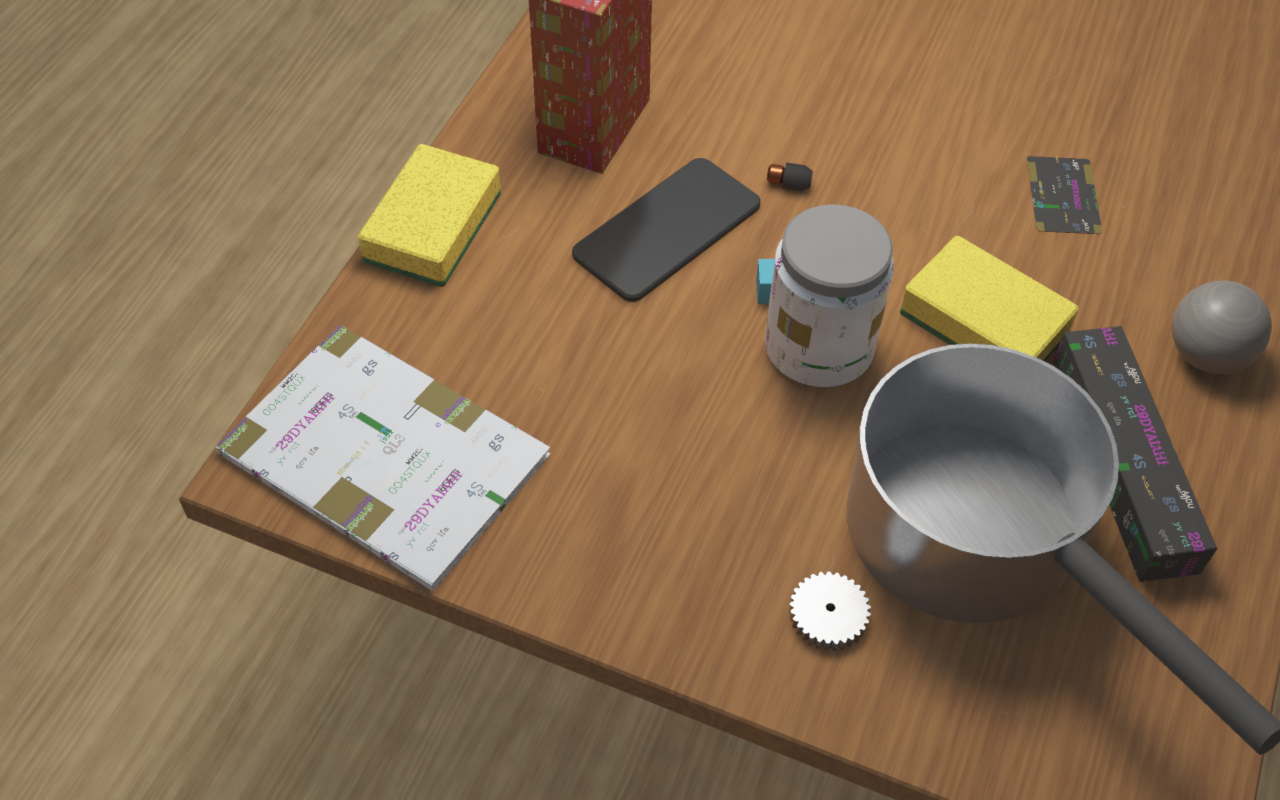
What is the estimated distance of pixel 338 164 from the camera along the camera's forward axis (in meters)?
2.236

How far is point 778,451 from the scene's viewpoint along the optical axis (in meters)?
1.092

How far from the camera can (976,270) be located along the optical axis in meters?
1.152

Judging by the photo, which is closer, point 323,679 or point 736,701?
point 736,701

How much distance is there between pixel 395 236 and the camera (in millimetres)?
1166

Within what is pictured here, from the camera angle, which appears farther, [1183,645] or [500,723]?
[500,723]

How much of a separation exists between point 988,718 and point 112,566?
1230 mm

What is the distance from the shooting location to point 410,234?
1168 mm

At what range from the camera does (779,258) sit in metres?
1.065

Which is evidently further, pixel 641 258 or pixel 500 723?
pixel 500 723

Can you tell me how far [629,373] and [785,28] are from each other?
421 millimetres

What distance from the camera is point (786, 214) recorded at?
1.229 m

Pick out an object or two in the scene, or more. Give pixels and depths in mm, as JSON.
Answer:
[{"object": "plug", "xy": [790, 176], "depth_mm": 1229}, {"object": "phone", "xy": [665, 229], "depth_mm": 1207}]

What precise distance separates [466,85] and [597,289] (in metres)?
1.253

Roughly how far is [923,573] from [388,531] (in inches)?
14.49

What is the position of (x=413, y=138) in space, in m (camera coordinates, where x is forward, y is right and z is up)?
(2.270, -0.347, 0.400)

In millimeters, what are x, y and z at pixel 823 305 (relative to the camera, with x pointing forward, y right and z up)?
(1043, 129, 66)

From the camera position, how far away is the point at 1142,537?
40.05 inches
